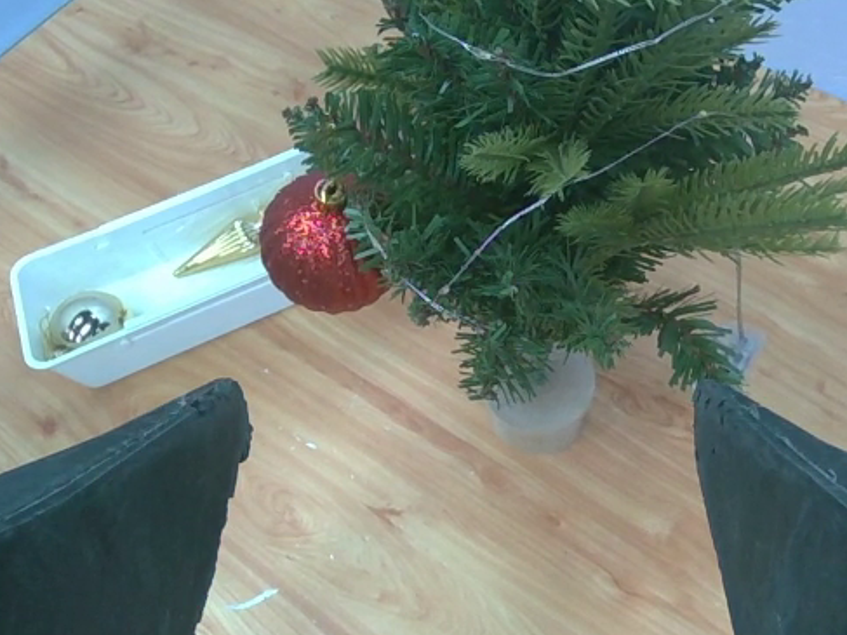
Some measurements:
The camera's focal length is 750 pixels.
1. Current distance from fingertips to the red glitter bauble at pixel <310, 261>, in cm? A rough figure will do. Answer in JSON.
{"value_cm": 15}
